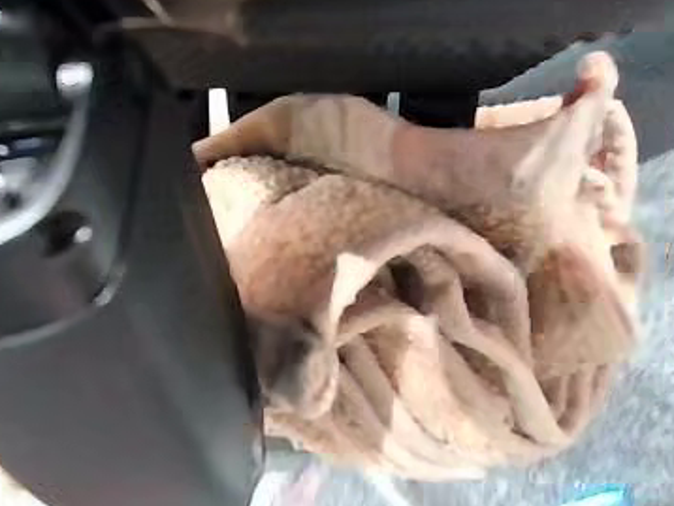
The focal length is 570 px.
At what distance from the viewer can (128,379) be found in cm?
6.3

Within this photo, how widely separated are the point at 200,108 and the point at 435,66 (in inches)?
2.20

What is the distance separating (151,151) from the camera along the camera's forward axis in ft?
0.195

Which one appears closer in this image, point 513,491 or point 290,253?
point 290,253

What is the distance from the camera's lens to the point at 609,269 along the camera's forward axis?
4.35 inches

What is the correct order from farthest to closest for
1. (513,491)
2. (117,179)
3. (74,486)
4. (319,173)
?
(513,491), (319,173), (74,486), (117,179)

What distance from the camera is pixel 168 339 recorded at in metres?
0.064

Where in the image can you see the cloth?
(454, 307)

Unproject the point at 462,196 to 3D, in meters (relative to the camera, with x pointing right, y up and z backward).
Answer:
(0.021, 0.010, -0.098)

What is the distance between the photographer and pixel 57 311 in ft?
0.175

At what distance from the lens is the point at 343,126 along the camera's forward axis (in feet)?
0.322

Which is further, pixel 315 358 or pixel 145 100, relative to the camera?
pixel 315 358

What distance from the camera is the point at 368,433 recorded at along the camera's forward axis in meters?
0.108

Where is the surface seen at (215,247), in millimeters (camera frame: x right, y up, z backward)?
(-16, 1, -73)

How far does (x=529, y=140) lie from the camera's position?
0.095m

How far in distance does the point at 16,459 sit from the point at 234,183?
54mm

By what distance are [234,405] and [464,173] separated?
0.171ft

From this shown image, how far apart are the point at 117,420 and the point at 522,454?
0.080 m
